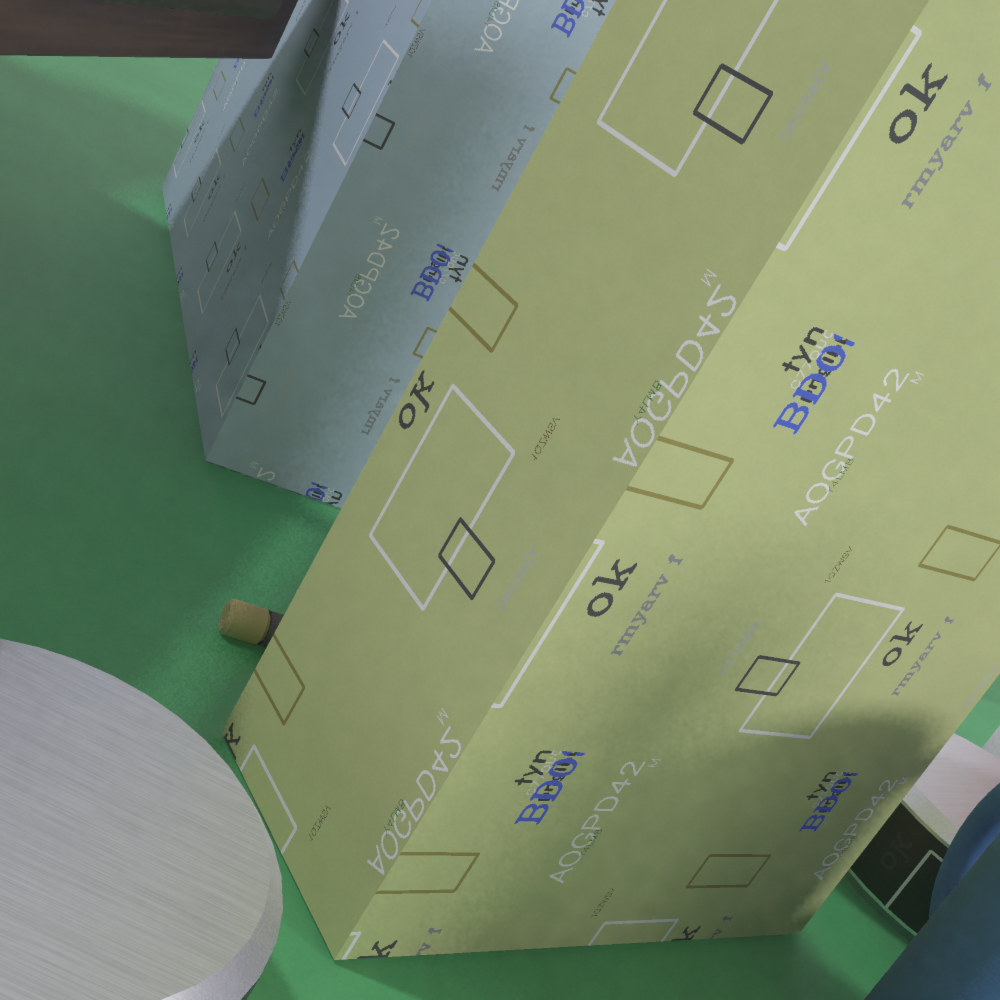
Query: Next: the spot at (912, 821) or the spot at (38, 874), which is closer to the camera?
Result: The spot at (38, 874)
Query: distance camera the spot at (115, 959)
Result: 18.0 cm
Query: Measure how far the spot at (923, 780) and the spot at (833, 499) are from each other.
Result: 16.9 cm
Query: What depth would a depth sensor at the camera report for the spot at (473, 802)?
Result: 24.6 cm
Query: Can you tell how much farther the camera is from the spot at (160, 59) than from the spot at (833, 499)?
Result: 68.4 cm
